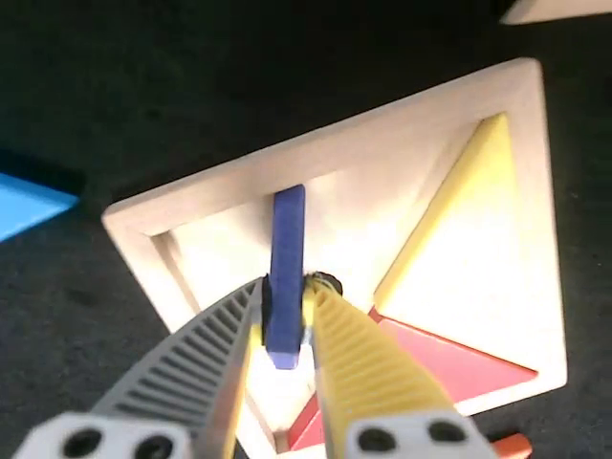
How far are the tray at pixel <325, 158> and the spot at <552, 73> from each other in millimetres? Answer in a sentence. Answer: The estimated distance from the spot at <552, 73> to the tray at pixel <325, 158> is 64 millimeters.
distance from camera to the tray at pixel <325, 158> in millimetres? Answer in a sentence. Answer: The range from the camera to the tray at pixel <325, 158> is 117 millimeters.
depth of the spot at <46, 292>
(in millimetres) Answer in a sentence. Answer: In camera coordinates, the spot at <46, 292> has a depth of 134 millimeters.
Looking at this photo, what's the depth of the spot at <552, 73> in millimetres? Answer in a sentence. Answer: Looking through the camera, the spot at <552, 73> is about 116 millimeters away.
Estimate the distance between the camera and the spot at <580, 146>. (in millimetres) Answer in a sentence. Answer: The spot at <580, 146> sits 126 millimeters from the camera.
Straight-line distance, the spot at <490, 228> to the spot at <580, 146> in millimetres? Answer in a sentence. Answer: The distance separating the spot at <490, 228> and the spot at <580, 146> is roughly 34 millimeters.
From the camera, how far is the spot at <149, 407> in millimetres? Answer in a sentence. Answer: The spot at <149, 407> has a depth from the camera of 81 millimeters.
Which is nearest the camera out of the spot at <336, 34> and the spot at <490, 228>? Answer in a sentence. Answer: Of the spot at <336, 34> and the spot at <490, 228>, the lower depth value goes to the spot at <336, 34>.
